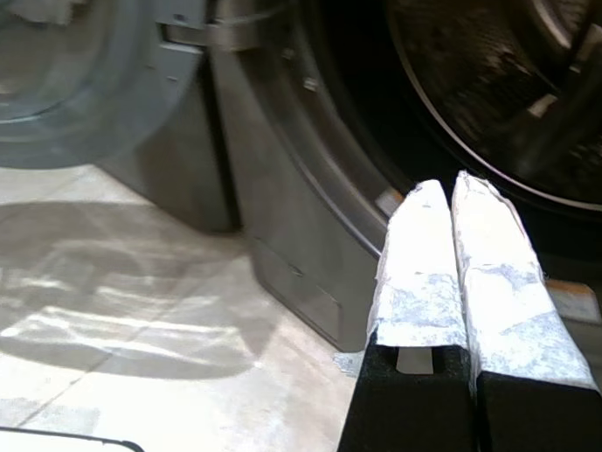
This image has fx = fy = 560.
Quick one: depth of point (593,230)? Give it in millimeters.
499 mm

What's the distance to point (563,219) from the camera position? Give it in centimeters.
53 cm

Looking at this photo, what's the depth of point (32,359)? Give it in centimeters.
89 cm

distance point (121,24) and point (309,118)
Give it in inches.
8 in

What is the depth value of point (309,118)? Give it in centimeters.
60 cm

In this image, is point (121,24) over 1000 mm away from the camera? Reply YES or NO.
NO

